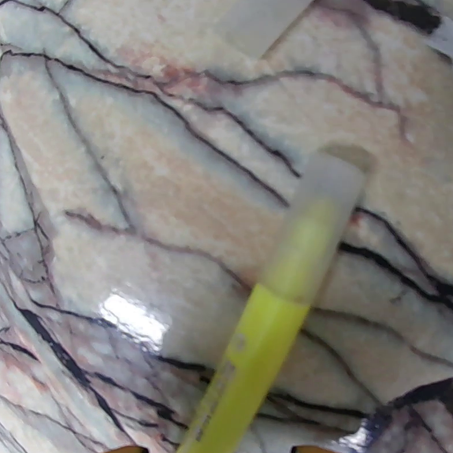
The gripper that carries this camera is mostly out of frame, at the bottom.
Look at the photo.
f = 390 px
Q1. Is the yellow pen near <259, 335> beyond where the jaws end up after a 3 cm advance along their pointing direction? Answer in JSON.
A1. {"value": false}

